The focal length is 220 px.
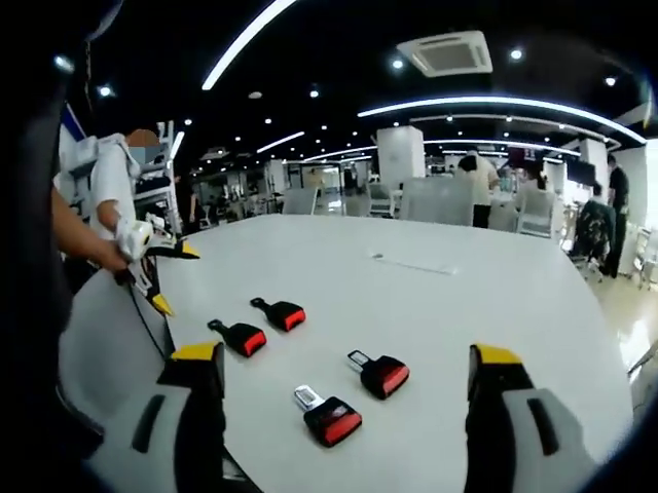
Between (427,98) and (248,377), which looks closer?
(248,377)

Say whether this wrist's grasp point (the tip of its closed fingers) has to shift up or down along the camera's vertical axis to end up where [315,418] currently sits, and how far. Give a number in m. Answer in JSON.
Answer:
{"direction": "down", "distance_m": 0.114}

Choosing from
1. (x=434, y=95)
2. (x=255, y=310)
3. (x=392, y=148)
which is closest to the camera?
(x=255, y=310)

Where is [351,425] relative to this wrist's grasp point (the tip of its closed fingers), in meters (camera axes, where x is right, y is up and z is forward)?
(0.012, -0.121, 0.048)

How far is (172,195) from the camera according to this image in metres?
1.67

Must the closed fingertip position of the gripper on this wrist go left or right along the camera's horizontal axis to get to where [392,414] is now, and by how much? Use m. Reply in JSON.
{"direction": "right", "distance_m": 0.061}

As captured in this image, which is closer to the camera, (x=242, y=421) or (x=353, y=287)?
(x=242, y=421)

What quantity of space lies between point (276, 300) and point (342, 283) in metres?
0.17

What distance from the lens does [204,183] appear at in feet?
18.31

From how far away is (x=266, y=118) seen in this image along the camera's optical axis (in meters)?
4.25

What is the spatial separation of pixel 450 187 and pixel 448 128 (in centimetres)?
561.4

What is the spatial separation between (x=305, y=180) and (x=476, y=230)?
215.82 inches

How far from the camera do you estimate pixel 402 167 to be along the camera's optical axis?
4.60 m

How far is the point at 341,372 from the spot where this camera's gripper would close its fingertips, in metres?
0.18

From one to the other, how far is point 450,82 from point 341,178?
12.217 feet

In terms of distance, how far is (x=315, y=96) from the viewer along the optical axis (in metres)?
3.48

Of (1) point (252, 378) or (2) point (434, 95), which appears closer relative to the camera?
(1) point (252, 378)

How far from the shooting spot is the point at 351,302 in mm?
442

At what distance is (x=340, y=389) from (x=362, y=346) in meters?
0.09

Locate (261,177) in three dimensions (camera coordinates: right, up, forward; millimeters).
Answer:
(-2293, 2301, 6161)

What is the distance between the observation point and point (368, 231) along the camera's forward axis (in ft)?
3.31

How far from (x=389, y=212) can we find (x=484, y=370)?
3.49 metres

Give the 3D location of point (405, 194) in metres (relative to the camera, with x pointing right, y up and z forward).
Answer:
(0.439, 0.361, 1.294)

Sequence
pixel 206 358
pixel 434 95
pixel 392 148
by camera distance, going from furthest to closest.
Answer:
1. pixel 392 148
2. pixel 434 95
3. pixel 206 358

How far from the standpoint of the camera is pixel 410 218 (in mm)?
1255

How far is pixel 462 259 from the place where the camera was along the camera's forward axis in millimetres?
597

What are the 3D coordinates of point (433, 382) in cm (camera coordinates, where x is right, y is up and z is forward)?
(12.7, -17.1, 22.5)
